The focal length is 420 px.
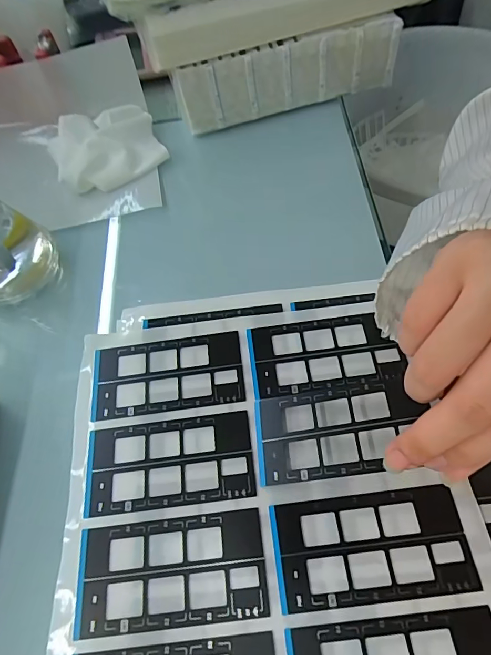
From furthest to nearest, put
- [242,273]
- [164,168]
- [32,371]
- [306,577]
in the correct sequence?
[242,273], [164,168], [32,371], [306,577]

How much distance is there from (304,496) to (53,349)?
10.33 inches

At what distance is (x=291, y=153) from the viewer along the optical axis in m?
0.497

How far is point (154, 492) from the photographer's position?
0.220 metres

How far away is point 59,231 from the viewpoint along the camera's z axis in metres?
0.389

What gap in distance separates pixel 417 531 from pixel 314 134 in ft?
1.401

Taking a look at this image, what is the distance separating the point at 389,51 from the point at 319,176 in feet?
0.496

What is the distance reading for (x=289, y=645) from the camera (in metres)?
0.183

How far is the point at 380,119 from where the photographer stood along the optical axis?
1.036 meters

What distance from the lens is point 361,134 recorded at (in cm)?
106.3

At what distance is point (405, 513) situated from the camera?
0.670 feet

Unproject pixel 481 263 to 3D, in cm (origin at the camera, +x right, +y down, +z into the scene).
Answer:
(8.7, -2.4, 15.4)

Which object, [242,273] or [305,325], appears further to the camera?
[242,273]

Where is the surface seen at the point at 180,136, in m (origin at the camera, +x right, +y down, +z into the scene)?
(-0.072, -0.210, 0.459)

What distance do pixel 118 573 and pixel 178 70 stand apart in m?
0.396

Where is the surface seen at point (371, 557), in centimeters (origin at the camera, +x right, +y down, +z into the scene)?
(5.9, 10.9, 19.7)

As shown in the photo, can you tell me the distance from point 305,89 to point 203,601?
0.445 metres

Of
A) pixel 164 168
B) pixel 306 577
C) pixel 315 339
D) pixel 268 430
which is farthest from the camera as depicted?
pixel 164 168

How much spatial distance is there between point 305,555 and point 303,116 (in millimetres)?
426

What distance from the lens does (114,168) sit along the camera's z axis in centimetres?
40.8

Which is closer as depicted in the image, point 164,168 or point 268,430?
point 268,430

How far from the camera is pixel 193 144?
0.461m
